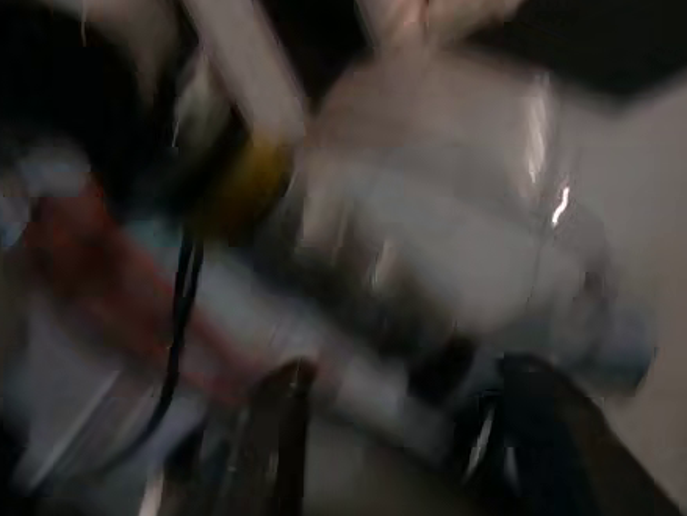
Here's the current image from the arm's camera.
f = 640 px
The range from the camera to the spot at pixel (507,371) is 10.3 cm.
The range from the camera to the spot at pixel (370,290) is 31.2 cm.
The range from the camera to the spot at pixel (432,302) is 34.0 cm.
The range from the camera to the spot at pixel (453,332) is 33.7 cm.
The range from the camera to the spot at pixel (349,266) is 30.3 cm.
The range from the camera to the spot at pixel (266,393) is 9.5 cm.
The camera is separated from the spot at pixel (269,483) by 7.6 cm.
